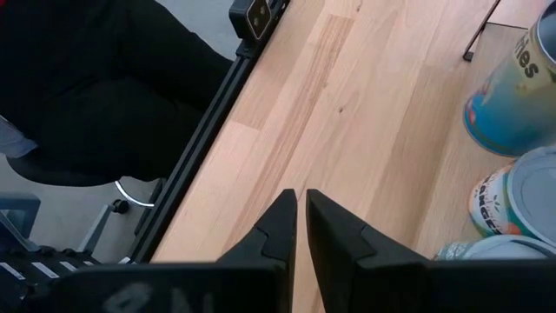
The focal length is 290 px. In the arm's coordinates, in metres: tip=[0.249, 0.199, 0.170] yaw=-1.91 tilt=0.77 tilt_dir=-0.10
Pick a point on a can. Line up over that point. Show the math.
Can: pixel (510, 108)
Where the gripper would land: (329, 244)
Gap right in the picture ≈ 0.133 m
Gap up in the picture ≈ 0.080 m
Picture right, in the arm's axes = (cos(yaw), sin(yaw)) = (cos(-1.91), sin(-1.91)) = (-0.333, -0.943)
Picture up, in the arm's axes = (-sin(yaw), cos(yaw)) = (0.943, -0.333)
Move = gap right * picture right + gap up * picture up = 0.133 * (-0.333, -0.943) + 0.080 * (0.943, -0.333) = (0.031, -0.152) m
Goal = tip + move = (0.249, 0.199) + (0.031, -0.152) = (0.280, 0.047) m
Distance to move = sqrt(0.031^2 + (-0.152)^2) = 0.155 m
Lined up to begin with (within 0.02 m)? 0.155 >= 0.02, so no
